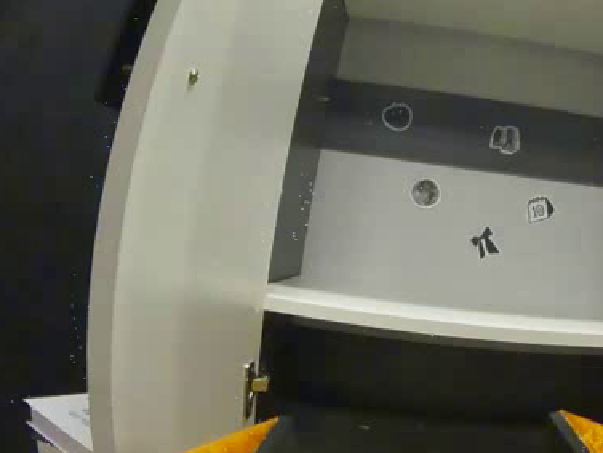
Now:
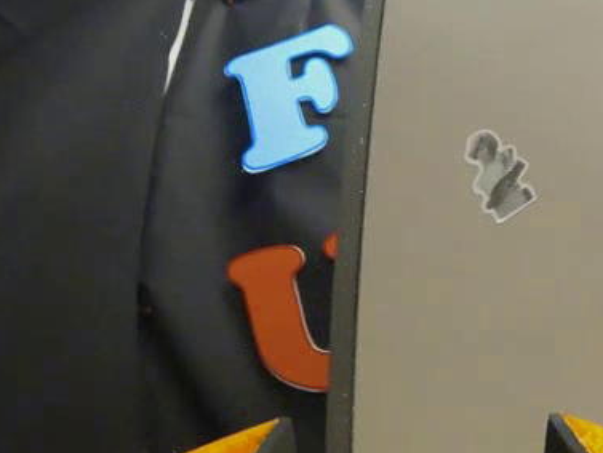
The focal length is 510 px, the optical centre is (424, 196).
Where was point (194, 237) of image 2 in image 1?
hidden
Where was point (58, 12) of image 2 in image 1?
out of view
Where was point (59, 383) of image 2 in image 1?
[37, 213]
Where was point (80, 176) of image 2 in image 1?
[82, 40]
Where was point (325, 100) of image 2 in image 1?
out of view
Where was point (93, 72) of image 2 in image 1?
out of view
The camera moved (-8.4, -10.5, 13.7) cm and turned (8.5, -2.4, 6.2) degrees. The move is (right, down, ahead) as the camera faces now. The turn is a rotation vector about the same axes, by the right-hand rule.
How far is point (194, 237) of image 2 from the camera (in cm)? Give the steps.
Same point in image 1: hidden, so can't triangulate
Estimated depth ≈ 79.8 cm
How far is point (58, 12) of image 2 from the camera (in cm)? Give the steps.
Same point in image 1: out of view, so can't triangulate
Estimated depth ≈ 59.3 cm
